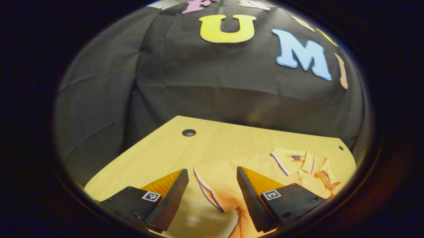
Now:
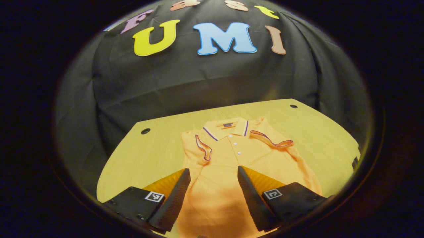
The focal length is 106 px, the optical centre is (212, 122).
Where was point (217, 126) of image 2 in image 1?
[286, 156]
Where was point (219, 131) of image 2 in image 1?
[290, 163]
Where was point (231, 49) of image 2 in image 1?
[310, 68]
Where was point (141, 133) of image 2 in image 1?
[183, 133]
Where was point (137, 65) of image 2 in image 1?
[200, 51]
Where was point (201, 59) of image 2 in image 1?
[278, 69]
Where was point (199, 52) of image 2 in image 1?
[278, 60]
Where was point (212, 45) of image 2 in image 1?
[293, 57]
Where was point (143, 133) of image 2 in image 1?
[185, 134]
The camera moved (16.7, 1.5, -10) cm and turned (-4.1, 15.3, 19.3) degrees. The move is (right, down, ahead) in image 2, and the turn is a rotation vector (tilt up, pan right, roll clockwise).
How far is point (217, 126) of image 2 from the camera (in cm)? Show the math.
In image 1: (286, 156)
Lens distortion: too large to triangulate
Depth by eye ≈ 42.0 cm
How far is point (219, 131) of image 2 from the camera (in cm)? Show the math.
In image 1: (290, 163)
Lens distortion: too large to triangulate
Depth by eye ≈ 38.9 cm
